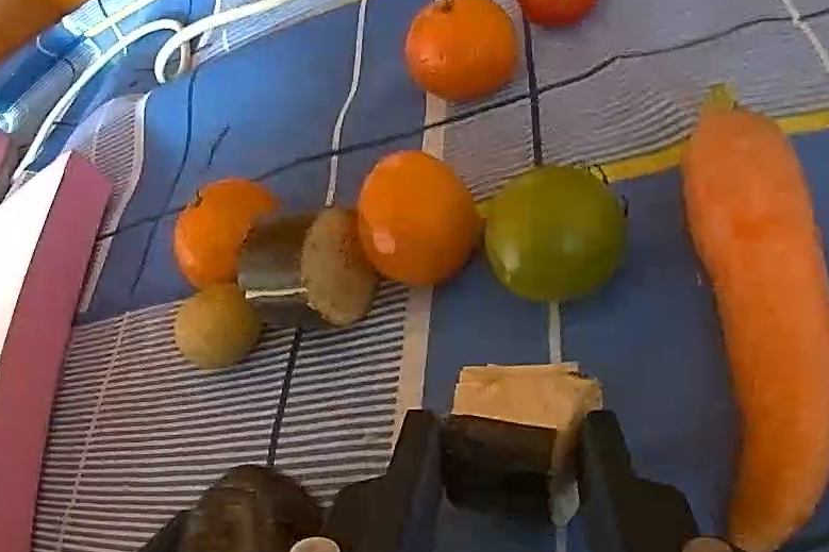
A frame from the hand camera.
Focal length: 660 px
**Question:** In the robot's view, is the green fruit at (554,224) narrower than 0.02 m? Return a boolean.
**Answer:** false

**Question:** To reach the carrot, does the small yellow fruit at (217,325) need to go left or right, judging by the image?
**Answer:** right

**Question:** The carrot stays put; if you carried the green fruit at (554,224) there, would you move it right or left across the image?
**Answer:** right

